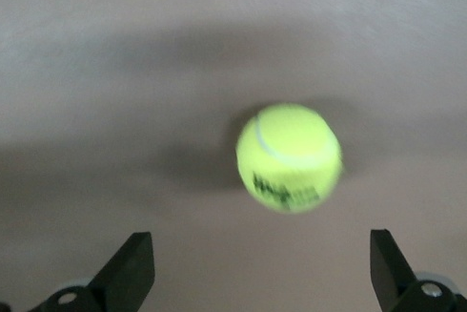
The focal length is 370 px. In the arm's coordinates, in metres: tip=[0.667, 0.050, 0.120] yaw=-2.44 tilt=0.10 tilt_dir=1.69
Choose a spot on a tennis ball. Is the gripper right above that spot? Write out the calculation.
Tennis ball: pixel (289, 150)
Going straight down, the gripper lands at: (273, 181)
Error right in the image ≈ 0.009 m
Error up in the image ≈ 0.019 m
Image right, in the arm's axes = (cos(yaw), sin(yaw)) = (cos(-2.44), sin(-2.44)) = (-0.764, -0.645)
Image up, in the arm's axes = (-sin(yaw), cos(yaw)) = (0.645, -0.764)
Move = error right · image right + error up · image up = 0.009 · (-0.764, -0.645) + 0.019 · (0.645, -0.764) = (0.005, -0.020) m
Target = tip + move = (0.667, 0.050) + (0.005, -0.020) = (0.672, 0.030) m
Length of the move = √(0.005² + (-0.020)²) = 0.021 m
Lined up (within 0.02 m)? 0.021 ≥ 0.02, so no
